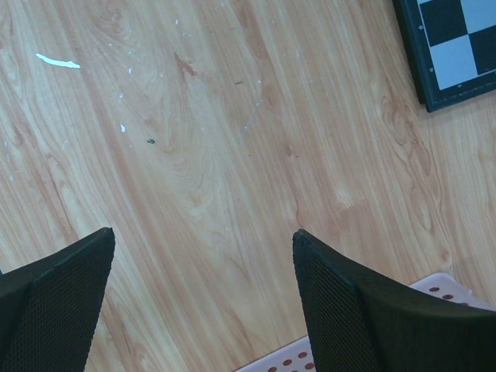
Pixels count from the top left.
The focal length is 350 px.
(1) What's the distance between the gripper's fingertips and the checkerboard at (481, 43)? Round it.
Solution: about 30 centimeters
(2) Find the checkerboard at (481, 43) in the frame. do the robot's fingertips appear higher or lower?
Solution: lower
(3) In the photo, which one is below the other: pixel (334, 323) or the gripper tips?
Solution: pixel (334, 323)
